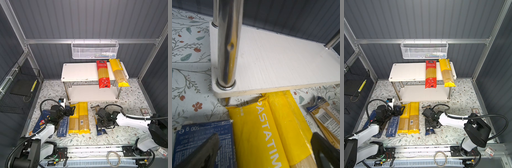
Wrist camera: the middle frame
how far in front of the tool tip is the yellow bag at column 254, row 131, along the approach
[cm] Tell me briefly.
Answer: The yellow bag at column 254, row 131: 4.9 cm.
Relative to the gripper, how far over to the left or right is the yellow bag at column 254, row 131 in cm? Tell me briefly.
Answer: 1.8 cm left, approximately.
